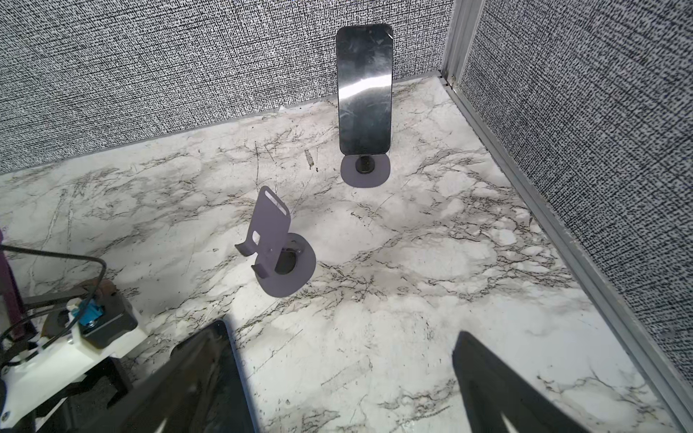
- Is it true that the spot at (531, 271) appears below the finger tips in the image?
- no
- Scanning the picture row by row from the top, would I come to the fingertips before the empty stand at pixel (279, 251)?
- no
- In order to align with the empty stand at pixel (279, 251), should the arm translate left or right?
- left
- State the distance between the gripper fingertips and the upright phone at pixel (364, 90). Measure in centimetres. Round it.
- about 30 cm
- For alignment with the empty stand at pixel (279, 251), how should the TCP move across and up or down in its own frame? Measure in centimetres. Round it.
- left 7 cm / down 7 cm
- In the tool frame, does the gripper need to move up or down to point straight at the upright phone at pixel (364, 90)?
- up
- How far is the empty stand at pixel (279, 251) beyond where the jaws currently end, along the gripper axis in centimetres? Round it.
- about 16 cm
